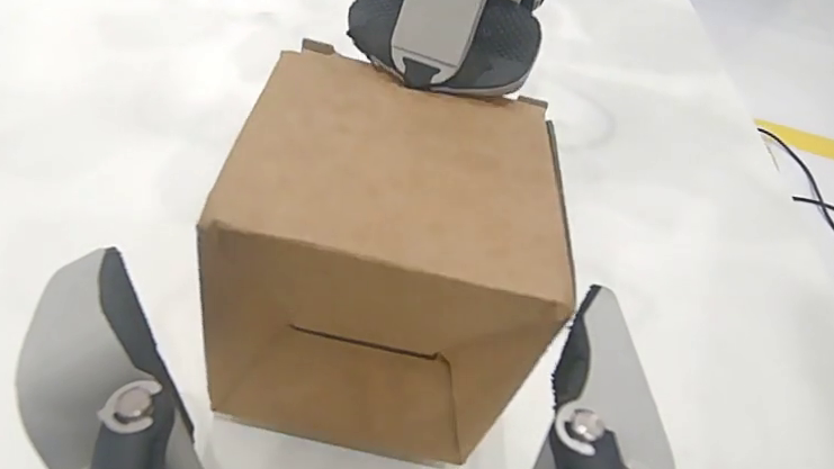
How far away does the carton sit from the point where this was shot?
(A) 23 cm (B) 6 cm (C) 12 cm
(C) 12 cm
Is the carton more than 4.1 cm in width?
(A) Yes (B) No
(A) Yes
